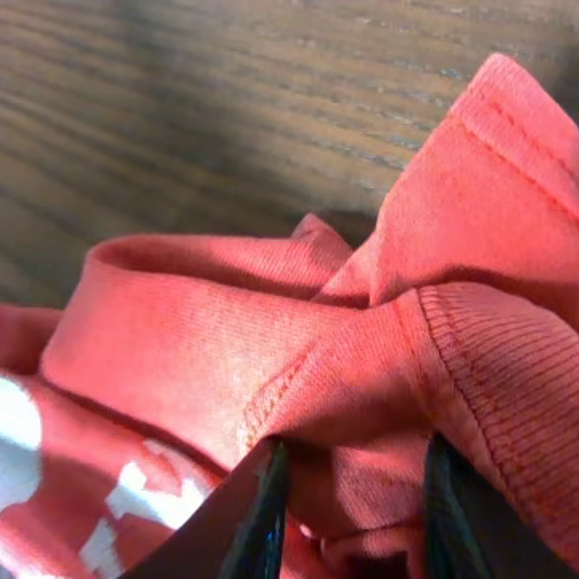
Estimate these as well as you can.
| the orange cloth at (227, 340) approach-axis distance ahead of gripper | 21 mm |
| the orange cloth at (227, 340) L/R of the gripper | left |
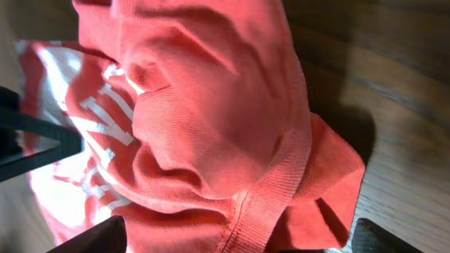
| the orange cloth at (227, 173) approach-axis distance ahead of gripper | 12 mm |
